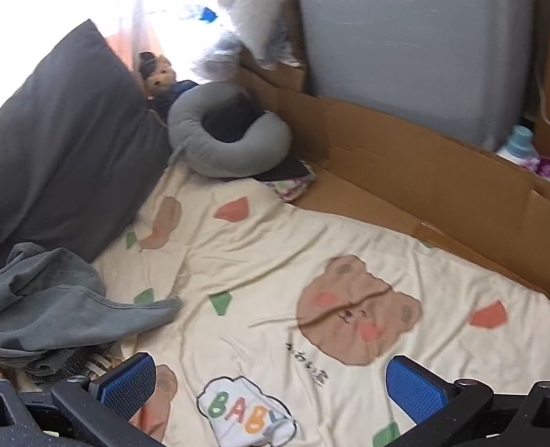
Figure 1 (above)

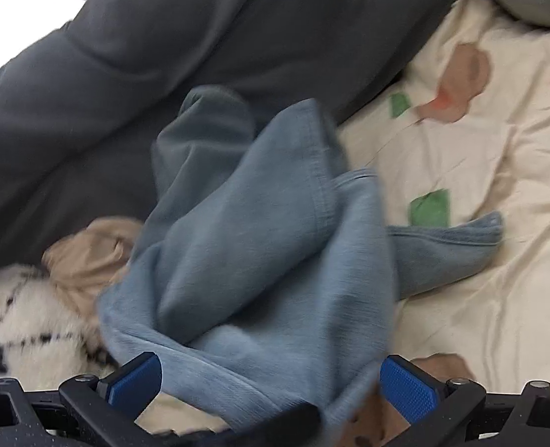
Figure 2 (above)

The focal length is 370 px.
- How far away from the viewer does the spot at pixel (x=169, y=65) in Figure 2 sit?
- 44.1 centimetres.
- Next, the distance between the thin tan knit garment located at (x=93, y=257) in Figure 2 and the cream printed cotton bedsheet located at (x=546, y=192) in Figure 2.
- 52.4 centimetres.
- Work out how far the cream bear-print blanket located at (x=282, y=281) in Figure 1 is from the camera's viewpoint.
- 68.2 centimetres.
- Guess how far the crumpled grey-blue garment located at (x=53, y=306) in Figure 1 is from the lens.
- 59.3 centimetres.
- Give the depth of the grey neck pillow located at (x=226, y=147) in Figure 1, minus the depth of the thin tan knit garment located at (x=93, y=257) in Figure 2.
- 36.8 centimetres.
